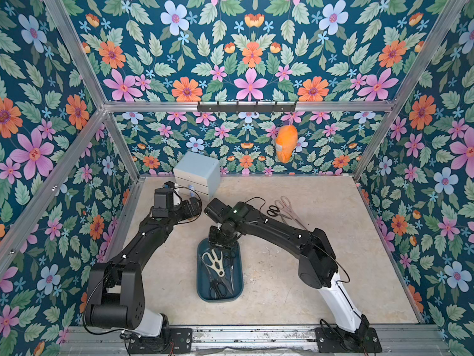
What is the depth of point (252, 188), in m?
1.174
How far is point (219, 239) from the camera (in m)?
0.776
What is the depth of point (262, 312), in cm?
81.0
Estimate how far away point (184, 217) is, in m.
0.811
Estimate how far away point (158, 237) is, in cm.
61.0
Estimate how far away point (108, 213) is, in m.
1.041
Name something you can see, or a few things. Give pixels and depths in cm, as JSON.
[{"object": "blue black handled scissors", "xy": [214, 290], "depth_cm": 84.6}, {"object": "orange hanging plush toy", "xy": [286, 143], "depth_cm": 98.8}]
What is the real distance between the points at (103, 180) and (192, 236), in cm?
45.6
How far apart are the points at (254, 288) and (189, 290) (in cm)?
24.1
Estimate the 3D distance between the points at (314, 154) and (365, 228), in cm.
42.2
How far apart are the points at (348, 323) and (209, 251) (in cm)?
52.7
